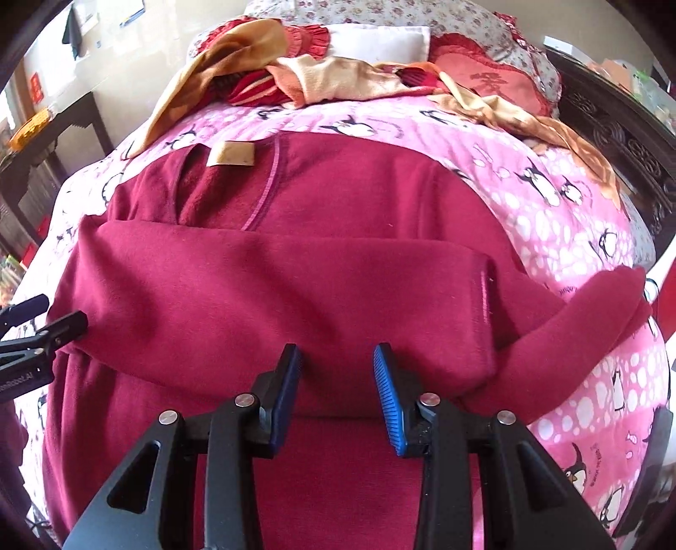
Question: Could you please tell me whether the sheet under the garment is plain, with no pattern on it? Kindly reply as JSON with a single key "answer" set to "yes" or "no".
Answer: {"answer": "no"}

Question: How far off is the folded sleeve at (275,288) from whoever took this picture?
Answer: 14.0 cm

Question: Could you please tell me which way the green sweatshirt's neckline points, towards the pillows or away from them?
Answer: The sweatshirt is actually dark red rather than green, and its neckline points towards the pillows.

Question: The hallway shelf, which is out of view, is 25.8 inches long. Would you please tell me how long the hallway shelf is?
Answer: The hallway shelf is 25.8 inches long.

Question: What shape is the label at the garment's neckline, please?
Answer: The label is roughly rectangular.

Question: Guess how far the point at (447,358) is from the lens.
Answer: 11.4 cm

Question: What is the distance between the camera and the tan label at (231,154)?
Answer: 16.8 cm

